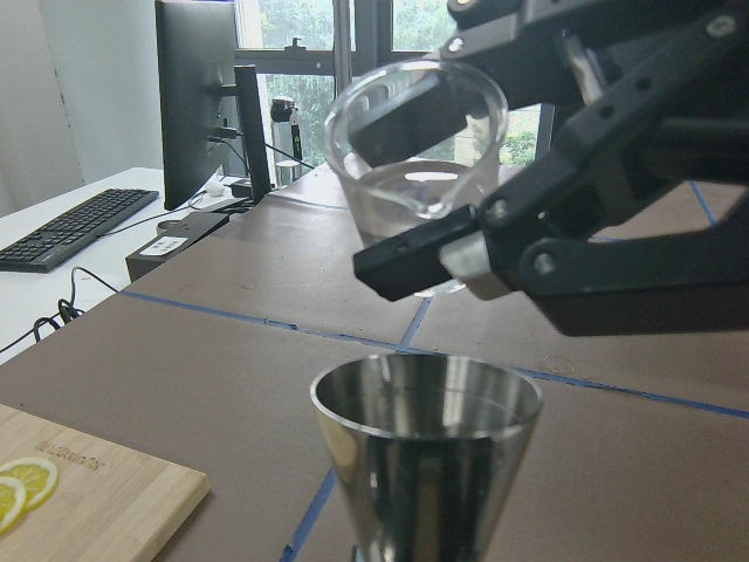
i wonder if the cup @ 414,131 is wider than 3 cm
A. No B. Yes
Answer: B
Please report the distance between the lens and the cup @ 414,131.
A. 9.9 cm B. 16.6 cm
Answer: B
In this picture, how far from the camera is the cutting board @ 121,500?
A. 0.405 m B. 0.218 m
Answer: A
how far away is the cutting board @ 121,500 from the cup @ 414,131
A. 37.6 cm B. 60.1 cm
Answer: A
